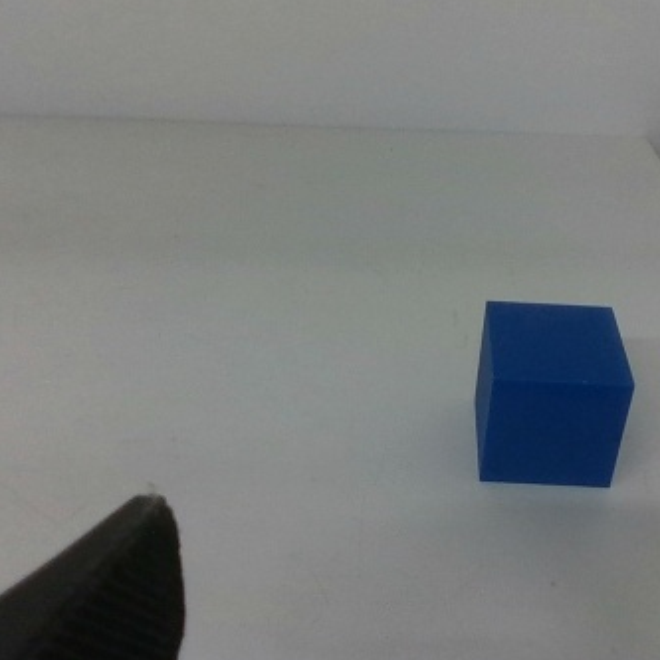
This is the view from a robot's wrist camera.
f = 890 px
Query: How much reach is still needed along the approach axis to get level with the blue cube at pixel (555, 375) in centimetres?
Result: 18.2 centimetres
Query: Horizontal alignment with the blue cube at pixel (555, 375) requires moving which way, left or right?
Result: right
